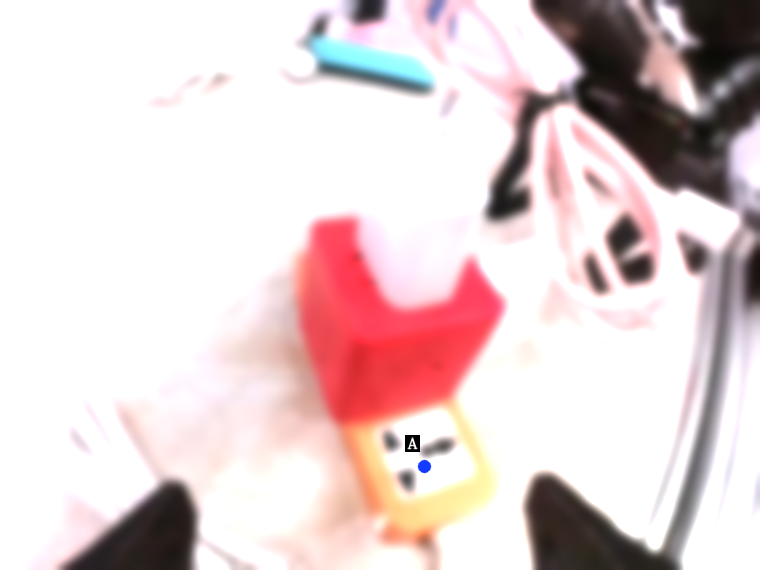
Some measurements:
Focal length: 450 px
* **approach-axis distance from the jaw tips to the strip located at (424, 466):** 0.058 m.
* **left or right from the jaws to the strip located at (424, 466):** Right.
